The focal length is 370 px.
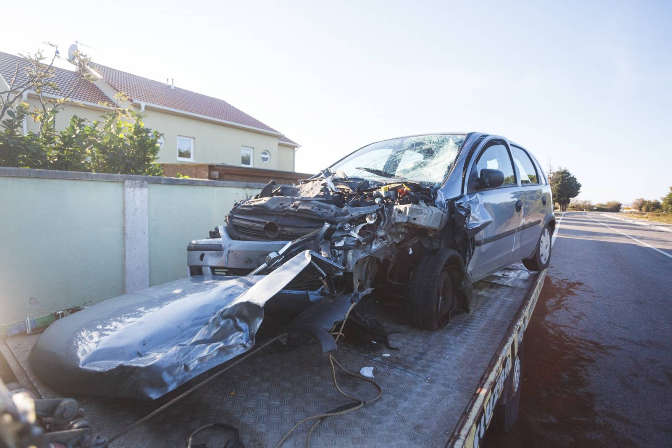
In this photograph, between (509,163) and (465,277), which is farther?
(509,163)

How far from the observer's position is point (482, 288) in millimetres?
4211

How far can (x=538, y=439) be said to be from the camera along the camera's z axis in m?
2.47

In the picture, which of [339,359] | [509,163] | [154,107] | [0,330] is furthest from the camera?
[154,107]

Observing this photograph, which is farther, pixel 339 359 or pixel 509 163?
pixel 509 163

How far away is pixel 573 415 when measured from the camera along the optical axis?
8.99 feet

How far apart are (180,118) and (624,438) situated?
17.2 metres

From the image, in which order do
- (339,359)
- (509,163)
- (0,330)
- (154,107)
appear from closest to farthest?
(339,359)
(0,330)
(509,163)
(154,107)

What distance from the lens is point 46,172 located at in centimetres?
355

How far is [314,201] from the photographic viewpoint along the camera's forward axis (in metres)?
2.94

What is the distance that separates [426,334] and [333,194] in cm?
131

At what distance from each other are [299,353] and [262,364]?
0.28 m

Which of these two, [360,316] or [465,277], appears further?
[465,277]

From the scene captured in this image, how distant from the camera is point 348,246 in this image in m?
2.48

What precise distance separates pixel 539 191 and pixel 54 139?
6.16m

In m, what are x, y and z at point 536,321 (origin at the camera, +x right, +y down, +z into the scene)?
(2.60, 1.26, 4.85)

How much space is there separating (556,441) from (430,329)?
3.38ft

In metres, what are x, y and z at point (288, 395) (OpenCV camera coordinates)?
(-0.24, 0.87, 1.90)

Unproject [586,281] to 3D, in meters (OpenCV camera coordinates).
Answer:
(4.75, 1.09, 7.11)

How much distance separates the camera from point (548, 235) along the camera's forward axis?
5430 mm

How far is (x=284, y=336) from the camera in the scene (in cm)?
229

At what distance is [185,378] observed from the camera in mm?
1512

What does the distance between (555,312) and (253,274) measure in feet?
15.3
